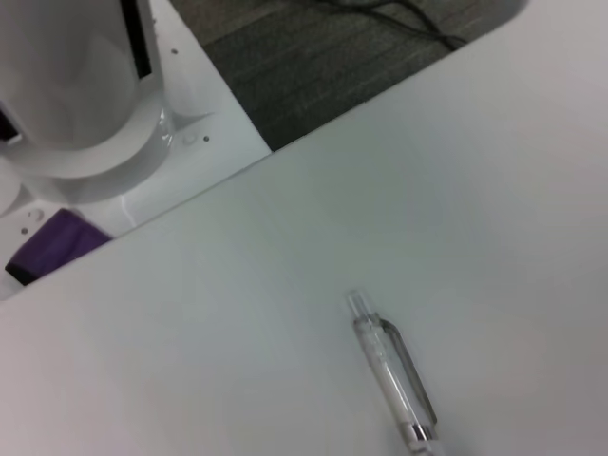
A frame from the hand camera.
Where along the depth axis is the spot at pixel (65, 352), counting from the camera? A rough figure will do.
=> From where the picture was taken, the spot at pixel (65, 352) is about 216mm away.
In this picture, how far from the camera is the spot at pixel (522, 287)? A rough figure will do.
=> The range from the camera to the spot at pixel (522, 287) is 250mm.
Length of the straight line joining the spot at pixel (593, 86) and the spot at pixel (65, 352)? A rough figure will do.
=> Measured point to point, the spot at pixel (593, 86) and the spot at pixel (65, 352) are 266mm apart.
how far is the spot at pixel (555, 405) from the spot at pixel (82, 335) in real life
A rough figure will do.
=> A string stretched from the spot at pixel (82, 335) to the spot at pixel (555, 405) would measure 189mm.
